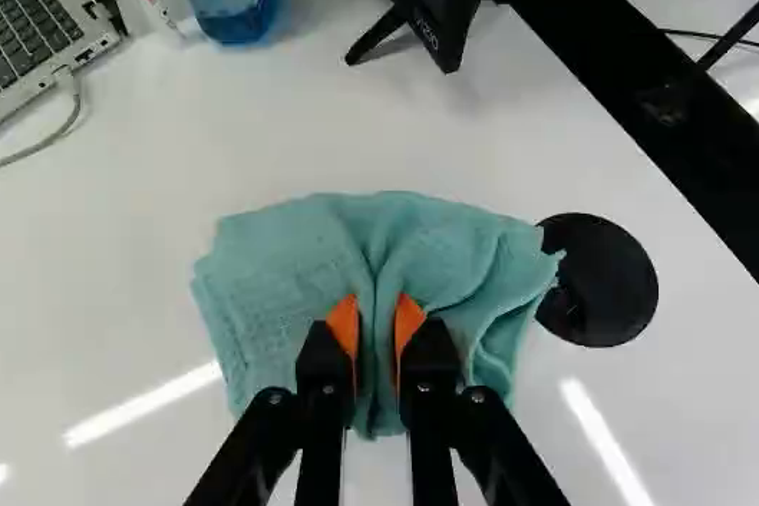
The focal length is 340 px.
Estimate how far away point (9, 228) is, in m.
0.251
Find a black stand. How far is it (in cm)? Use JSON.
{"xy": [379, 33], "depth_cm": 26.8}
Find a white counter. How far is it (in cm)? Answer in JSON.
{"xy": [116, 251], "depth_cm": 24.1}
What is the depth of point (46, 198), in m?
0.258
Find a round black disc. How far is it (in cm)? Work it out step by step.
Pixel: (603, 294)
Endpoints: (595, 347), (599, 217)
Apparent size = √((599 − 595)² + (347 − 217)²) = 130 px
Physical size ≈ 8.7 cm
Distance = focal length × physical size ÷ apparent size = 340 × 8.7 ÷ 130 = 22.8 cm
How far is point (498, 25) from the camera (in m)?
0.293
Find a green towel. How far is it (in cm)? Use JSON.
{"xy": [281, 278], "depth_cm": 20.4}
